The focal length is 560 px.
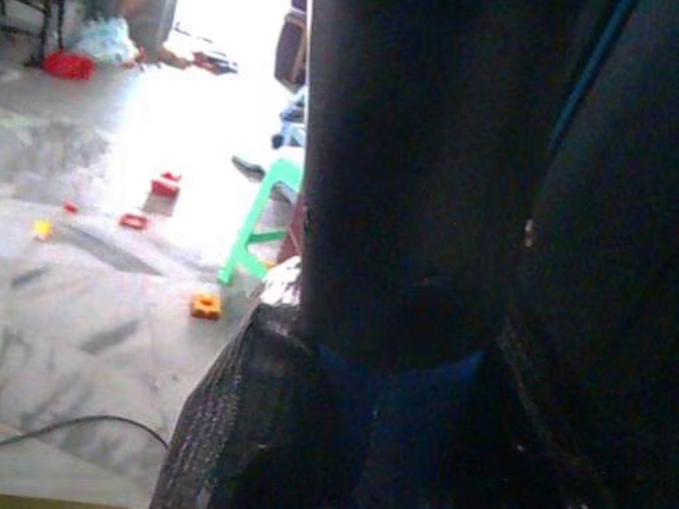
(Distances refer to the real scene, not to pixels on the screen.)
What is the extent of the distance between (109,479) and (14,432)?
18.7 cm

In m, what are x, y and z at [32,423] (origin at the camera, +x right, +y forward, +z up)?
(-0.547, 0.985, -0.300)

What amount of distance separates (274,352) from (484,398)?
2.6cm

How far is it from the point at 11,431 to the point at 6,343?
0.746 feet

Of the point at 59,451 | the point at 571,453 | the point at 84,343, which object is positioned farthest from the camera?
the point at 84,343

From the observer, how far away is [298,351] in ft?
0.218

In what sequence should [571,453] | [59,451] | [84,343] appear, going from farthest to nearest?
[84,343], [59,451], [571,453]

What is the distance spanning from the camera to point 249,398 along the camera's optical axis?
6.2cm

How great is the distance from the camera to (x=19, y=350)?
1.114 m

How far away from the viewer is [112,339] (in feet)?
4.024

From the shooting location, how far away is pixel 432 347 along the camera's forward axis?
0.204 feet

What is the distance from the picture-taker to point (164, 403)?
1124 mm

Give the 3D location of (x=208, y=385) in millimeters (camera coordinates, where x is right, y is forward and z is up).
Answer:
(-16, 67, -16)

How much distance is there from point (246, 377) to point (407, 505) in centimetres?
2.8

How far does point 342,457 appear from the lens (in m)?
0.068

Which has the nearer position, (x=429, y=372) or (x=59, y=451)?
(x=429, y=372)

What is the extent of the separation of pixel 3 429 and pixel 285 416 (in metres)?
1.102

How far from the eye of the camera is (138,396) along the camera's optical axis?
43.93 inches

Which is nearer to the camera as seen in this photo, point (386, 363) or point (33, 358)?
point (386, 363)

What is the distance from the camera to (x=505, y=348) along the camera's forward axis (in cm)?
6.8

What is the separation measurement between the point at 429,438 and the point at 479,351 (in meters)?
0.013

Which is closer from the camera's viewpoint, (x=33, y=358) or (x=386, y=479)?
(x=386, y=479)

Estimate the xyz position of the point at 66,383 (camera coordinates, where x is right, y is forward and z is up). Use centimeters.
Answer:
(-53.4, 108.5, -25.2)
